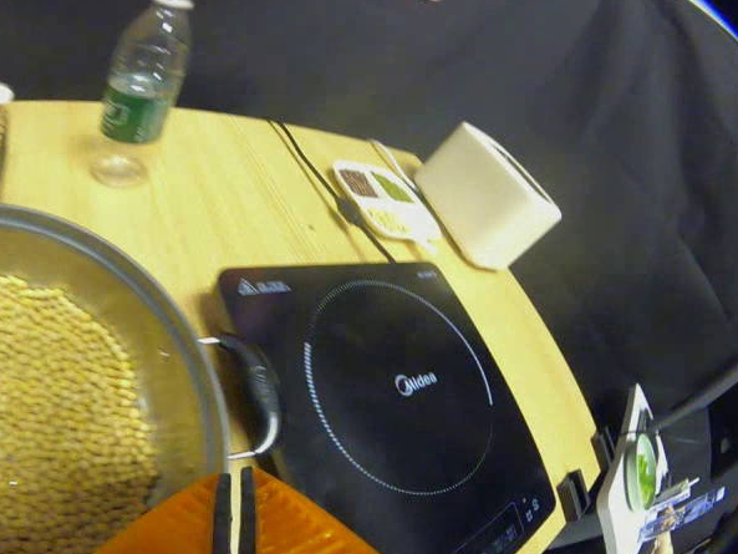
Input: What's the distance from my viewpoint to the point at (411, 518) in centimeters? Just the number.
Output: 21.7
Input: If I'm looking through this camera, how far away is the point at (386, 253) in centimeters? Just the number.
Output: 47.1
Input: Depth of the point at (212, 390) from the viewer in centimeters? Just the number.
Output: 18.2
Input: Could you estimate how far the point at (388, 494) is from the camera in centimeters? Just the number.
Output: 22.0
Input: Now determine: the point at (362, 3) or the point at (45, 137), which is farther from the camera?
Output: point at (362, 3)
